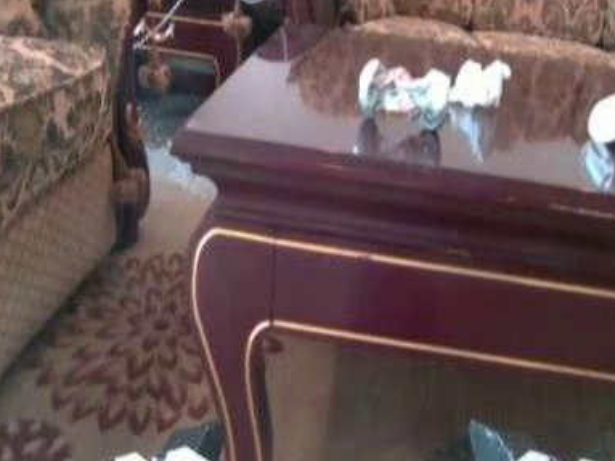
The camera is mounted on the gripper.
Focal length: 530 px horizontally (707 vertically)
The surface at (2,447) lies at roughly 36.9 inches from the camera.
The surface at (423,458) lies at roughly 38.8 inches from the camera.
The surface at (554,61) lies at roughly 44.8 inches from the camera.
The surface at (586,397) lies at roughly 45.2 inches from the camera.
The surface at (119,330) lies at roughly 47.7 inches from the camera.
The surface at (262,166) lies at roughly 23.6 inches from the camera.
